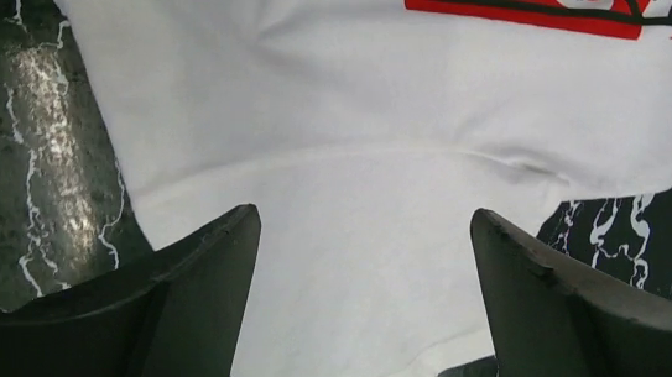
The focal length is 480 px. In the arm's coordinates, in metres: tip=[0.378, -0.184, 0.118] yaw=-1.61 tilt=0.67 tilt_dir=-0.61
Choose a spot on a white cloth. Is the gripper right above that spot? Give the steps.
White cloth: pixel (265, 73)
Spot straight below the gripper: (283, 131)
Gap right in the image: about -0.008 m
Gap up in the image: about 0.030 m
Image right, in the arm's axes = (cos(yaw), sin(yaw)) = (cos(-1.61), sin(-1.61)) = (-0.039, -0.999)
Image up, in the arm's axes = (-sin(yaw), cos(yaw)) = (0.999, -0.039)
Move = gap right * image right + gap up * image up = -0.008 * (-0.039, -0.999) + 0.030 * (0.999, -0.039) = (0.030, 0.007) m
Target = tip + move = (0.378, -0.184) + (0.030, 0.007) = (0.408, -0.177) m
Distance to move = sqrt(0.030^2 + 0.007^2) = 0.031 m
Lined up (within 0.02 m)? 0.031 >= 0.02, so no
